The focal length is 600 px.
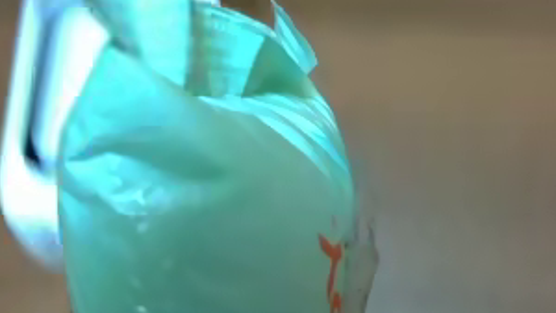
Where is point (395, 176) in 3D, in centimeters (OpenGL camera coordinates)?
(6.1, -1.1, -31.4)

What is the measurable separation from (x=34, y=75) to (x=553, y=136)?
0.850ft

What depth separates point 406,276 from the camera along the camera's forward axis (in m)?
0.29

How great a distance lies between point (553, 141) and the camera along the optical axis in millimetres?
320

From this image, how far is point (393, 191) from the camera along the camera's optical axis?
0.31m

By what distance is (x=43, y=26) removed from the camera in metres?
0.26

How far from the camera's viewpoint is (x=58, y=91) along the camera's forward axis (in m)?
0.25

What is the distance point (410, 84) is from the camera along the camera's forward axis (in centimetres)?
33.7

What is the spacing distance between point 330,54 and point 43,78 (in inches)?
6.32

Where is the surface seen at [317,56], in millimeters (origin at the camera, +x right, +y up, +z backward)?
(22, 56, -344)

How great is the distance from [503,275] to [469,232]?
26 mm

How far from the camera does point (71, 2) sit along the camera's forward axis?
257mm

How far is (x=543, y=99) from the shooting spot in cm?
33.0

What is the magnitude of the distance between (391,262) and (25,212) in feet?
0.56

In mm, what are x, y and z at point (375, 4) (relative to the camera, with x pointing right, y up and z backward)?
(56, 88, -356)

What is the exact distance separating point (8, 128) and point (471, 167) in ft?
0.74

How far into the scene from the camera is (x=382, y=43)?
1.146ft

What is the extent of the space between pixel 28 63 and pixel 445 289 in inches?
8.54
